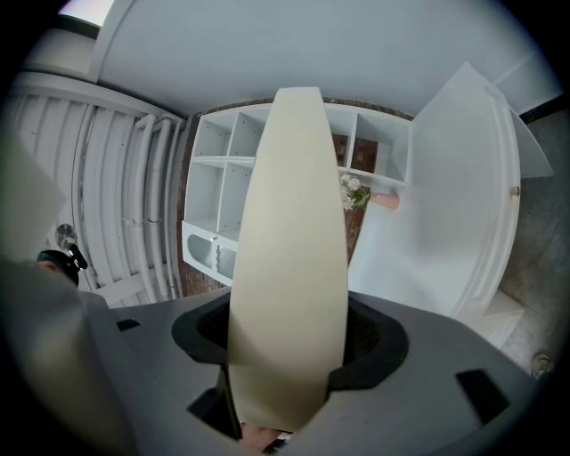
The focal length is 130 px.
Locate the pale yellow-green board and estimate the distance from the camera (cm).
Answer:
(289, 258), 6.8 cm

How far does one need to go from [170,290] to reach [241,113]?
6.719ft

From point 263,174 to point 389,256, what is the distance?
24.10 inches

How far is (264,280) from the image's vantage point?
65 millimetres

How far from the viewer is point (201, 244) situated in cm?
75.0

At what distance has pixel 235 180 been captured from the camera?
733 mm

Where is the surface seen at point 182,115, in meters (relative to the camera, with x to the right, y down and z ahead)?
(-1.177, -1.228, 1.033)

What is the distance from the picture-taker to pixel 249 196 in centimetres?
8.0

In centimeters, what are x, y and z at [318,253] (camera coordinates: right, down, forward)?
(1.7, 1.5, 6.9)

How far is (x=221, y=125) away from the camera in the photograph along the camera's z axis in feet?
2.44

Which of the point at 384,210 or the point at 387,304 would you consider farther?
the point at 384,210

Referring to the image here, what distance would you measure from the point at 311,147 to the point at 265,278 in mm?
92

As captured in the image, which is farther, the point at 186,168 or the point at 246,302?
the point at 186,168

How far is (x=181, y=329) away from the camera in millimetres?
34

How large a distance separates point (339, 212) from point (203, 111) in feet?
5.71

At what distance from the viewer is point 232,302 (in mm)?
62

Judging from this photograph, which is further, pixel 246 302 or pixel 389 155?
pixel 389 155

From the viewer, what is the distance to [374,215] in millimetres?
671
